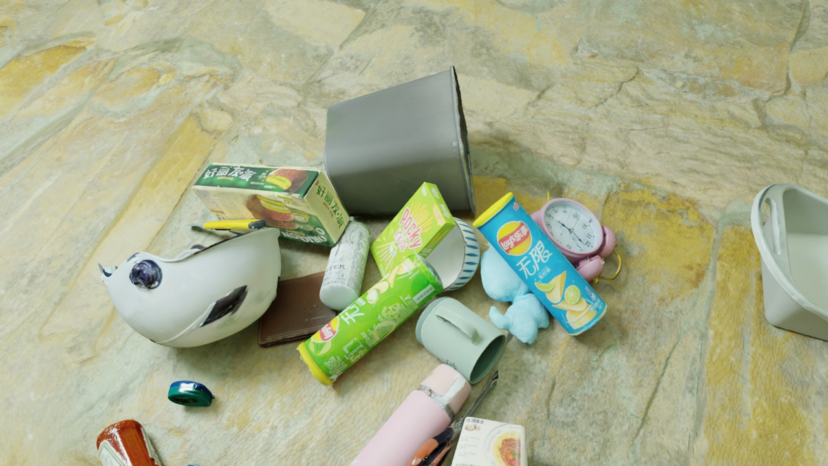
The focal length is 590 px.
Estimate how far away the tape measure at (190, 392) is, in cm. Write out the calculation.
Opposite edges: (169, 389), (213, 398)
Physical size across the view ≈ 6.4 cm
Apparent size = √((213 − 169)² + (398 − 389)²) = 45 px
Distance from the camera = focal length × physical size / apparent size = 590 × 6.4 / 45 = 83.9 cm
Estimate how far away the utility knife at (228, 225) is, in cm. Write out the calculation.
Opposite edges: (191, 226), (266, 224)
Physical size across the view ≈ 12.3 cm
Apparent size = √((266 − 191)² + (226 − 224)²) = 75 px
Distance from the camera = focal length × physical size / apparent size = 590 × 12.3 / 75 = 96.8 cm
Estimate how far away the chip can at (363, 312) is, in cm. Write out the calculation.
Opposite edges: (309, 369), (433, 268)
Physical size across the view ≈ 22.8 cm
Apparent size = √((433 − 309)² + (369 − 268)²) = 160 px
Distance from the camera = focal length × physical size / apparent size = 590 × 22.8 / 160 = 84.1 cm
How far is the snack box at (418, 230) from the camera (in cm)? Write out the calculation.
Opposite edges: (443, 199), (380, 274)
Physical size across the view ≈ 15.0 cm
Apparent size = √((443 − 380)² + (274 − 199)²) = 98 px
Distance from the camera = focal length × physical size / apparent size = 590 × 15.0 / 98 = 90.3 cm
